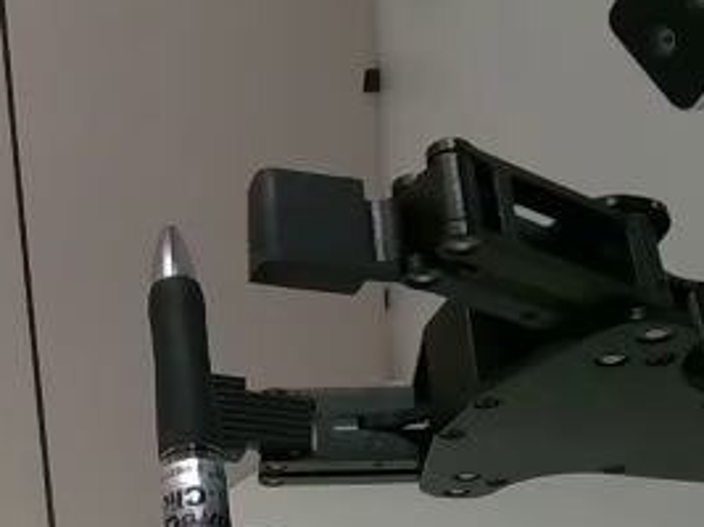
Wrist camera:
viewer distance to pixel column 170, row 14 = 59 centimeters
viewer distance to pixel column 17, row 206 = 50 centimeters
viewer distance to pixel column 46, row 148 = 51 centimeters
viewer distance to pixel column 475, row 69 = 79 centimeters
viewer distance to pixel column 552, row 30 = 75 centimeters
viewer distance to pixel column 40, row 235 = 52 centimeters
